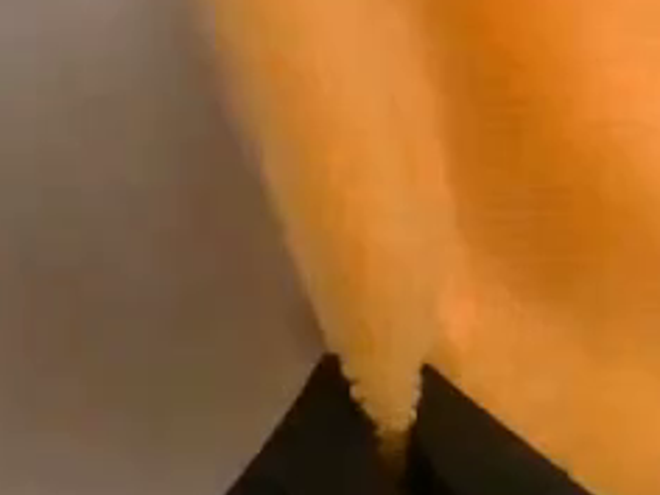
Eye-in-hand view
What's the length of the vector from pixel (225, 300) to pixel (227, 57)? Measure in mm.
33 mm
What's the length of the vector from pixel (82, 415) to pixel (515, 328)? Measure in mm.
62 mm
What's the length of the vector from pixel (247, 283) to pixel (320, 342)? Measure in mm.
14 mm
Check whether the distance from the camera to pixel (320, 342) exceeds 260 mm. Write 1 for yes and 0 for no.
0
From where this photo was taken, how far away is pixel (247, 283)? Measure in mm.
125 mm
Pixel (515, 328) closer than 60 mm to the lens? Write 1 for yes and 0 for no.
0
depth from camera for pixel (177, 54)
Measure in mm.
118 mm
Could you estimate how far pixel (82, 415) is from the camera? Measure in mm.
122 mm
